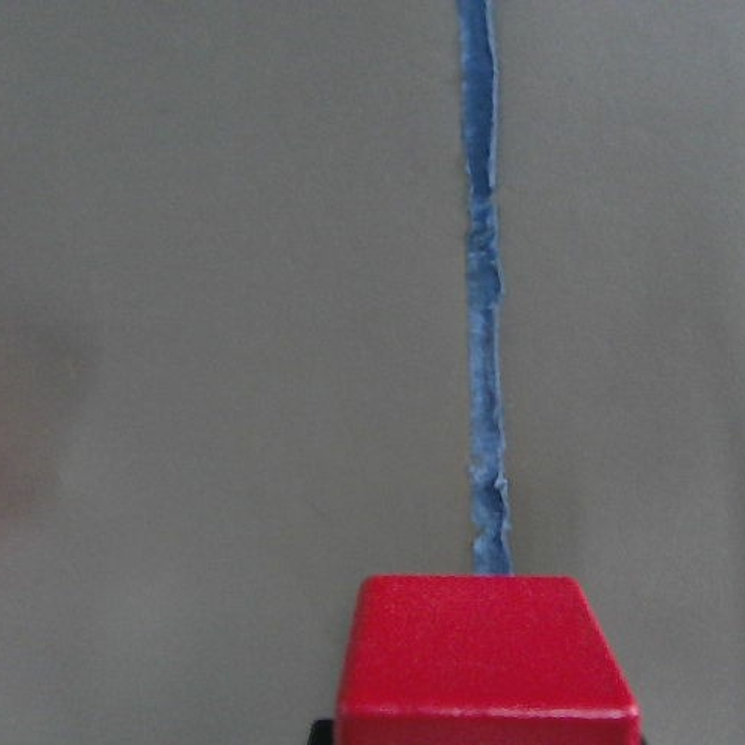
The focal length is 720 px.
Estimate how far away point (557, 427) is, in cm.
18.3
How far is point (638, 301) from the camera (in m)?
0.18
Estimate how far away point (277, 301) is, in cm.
18.7
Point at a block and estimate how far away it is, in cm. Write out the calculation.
Pixel: (458, 660)
Edges: (346, 660), (615, 660)
Span in pixels = 615 − 346 = 269 px
True span ≈ 4.6 cm
Depth = focal length × true span ÷ span in pixels = 720 × 4.6 ÷ 269 = 12.3 cm
